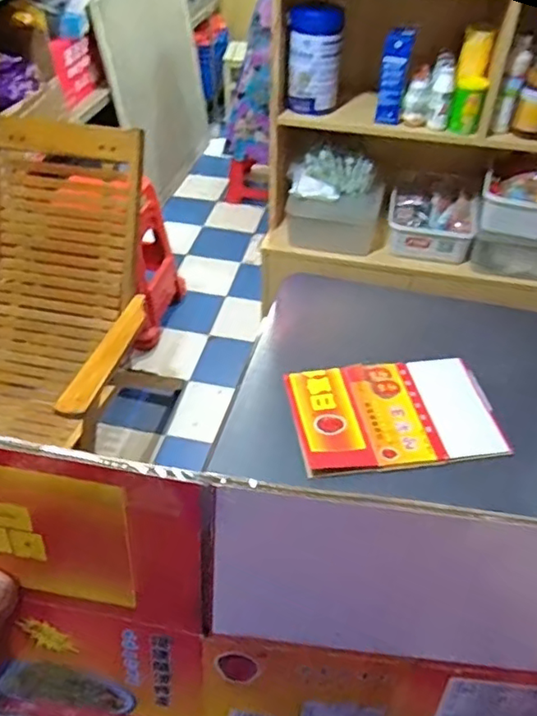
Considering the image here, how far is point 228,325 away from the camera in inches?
87.56

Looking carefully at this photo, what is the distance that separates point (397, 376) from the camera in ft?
3.191

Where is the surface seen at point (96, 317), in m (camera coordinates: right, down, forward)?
(-0.494, -0.117, 1.683)

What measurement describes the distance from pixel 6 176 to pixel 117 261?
443 mm

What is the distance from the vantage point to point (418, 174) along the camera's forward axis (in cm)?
163.3

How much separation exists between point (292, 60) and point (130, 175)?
19.61 inches

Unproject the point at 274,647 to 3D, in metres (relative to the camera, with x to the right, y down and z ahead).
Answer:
(0.003, 0.143, 0.287)

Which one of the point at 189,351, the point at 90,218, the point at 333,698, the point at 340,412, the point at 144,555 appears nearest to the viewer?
the point at 144,555

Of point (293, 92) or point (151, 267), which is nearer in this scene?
point (293, 92)

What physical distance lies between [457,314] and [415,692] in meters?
0.858

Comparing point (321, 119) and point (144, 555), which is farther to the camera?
point (321, 119)

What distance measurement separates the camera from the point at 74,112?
2.165 m

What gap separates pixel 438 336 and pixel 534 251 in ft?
2.121

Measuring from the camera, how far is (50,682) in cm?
32.4

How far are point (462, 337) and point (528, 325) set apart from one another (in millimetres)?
111

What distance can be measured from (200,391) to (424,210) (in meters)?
0.902

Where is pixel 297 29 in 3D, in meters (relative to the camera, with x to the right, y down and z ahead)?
(0.068, -0.764, 1.368)

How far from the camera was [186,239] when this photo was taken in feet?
8.679

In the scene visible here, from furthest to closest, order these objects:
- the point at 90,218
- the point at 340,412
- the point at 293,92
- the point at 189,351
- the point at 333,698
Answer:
1. the point at 189,351
2. the point at 90,218
3. the point at 293,92
4. the point at 340,412
5. the point at 333,698

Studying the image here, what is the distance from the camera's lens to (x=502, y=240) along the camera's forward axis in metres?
1.498

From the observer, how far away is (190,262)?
257.5cm

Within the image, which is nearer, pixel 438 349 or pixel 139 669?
pixel 139 669

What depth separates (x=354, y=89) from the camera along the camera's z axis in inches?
62.28
